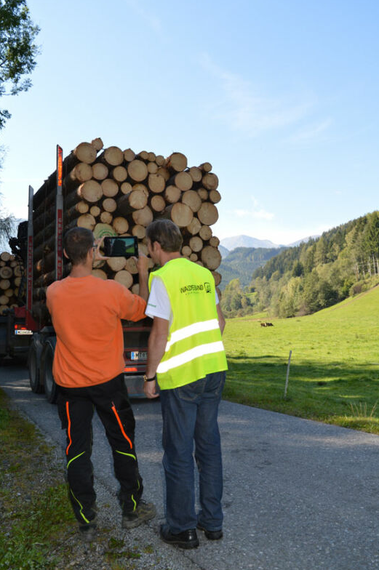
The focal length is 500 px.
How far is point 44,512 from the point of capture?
3.65 m

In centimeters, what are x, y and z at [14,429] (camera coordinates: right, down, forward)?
(-218, 180, 630)

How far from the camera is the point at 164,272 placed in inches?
122

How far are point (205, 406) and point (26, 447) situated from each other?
312 centimetres

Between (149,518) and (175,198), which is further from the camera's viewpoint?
(175,198)

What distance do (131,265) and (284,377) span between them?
9.59 metres

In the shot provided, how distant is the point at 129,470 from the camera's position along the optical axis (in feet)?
11.0

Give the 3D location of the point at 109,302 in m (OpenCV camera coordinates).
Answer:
(-0.52, 0.12, 3.27)

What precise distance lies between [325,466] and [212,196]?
16.4 ft

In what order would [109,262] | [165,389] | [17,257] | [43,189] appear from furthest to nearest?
1. [17,257]
2. [43,189]
3. [109,262]
4. [165,389]

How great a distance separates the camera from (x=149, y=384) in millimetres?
3201

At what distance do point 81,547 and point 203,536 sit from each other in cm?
78

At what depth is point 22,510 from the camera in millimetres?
3741

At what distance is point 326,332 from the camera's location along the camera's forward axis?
4636 cm

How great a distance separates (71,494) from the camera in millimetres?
3318

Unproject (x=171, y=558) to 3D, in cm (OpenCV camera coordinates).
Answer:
(-11, 162, 301)

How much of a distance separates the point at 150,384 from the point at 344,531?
1646mm

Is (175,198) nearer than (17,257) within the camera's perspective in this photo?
Yes

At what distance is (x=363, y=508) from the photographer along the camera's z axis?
150 inches

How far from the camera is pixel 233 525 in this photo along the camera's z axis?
3.50 metres

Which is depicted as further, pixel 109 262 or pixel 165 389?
pixel 109 262

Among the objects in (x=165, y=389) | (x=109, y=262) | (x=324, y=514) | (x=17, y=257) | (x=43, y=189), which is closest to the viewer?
(x=165, y=389)

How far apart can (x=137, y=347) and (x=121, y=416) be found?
14.9 feet
